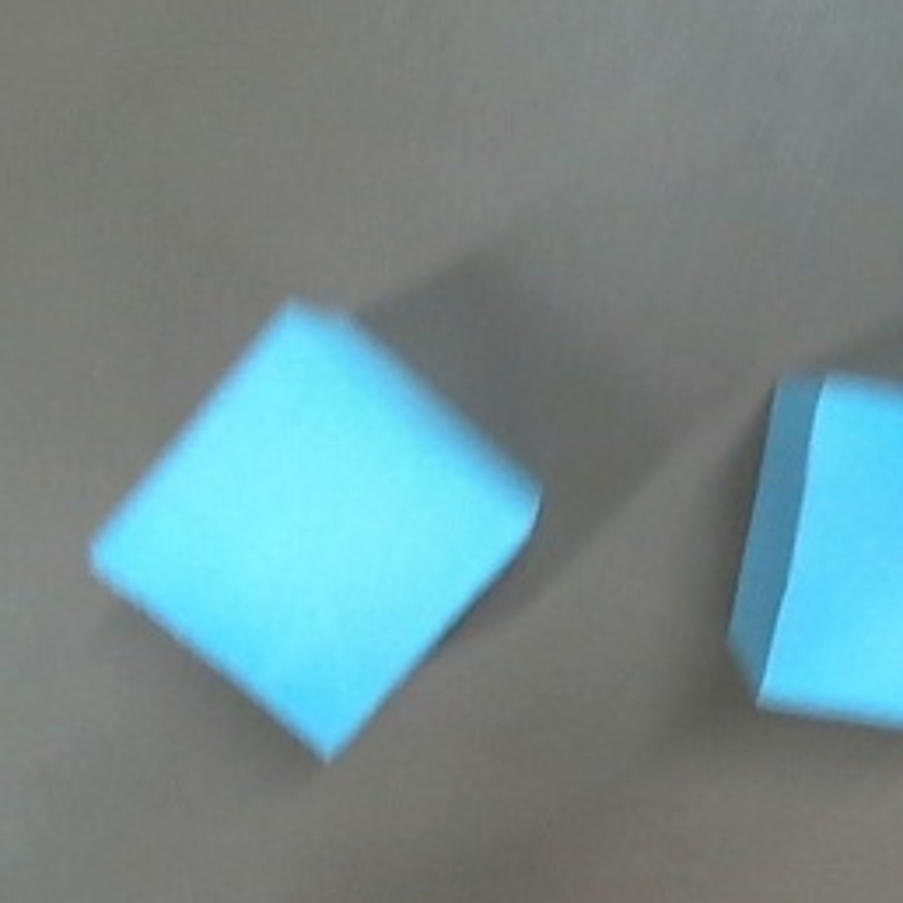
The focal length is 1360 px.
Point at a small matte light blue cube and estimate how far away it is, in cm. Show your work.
Location: (313, 533)
Endpoints: (192, 422), (445, 632)
Size in the image = sqrt((445 - 192)**2 + (632 - 422)**2) = 329 px
Real size ~ 6.0 cm
Depth = focal length * real size / size in the image = 1360 * 6.0 / 329 = 24.8 cm
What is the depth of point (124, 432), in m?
0.304
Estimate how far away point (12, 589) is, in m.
0.309
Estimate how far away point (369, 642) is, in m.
0.256
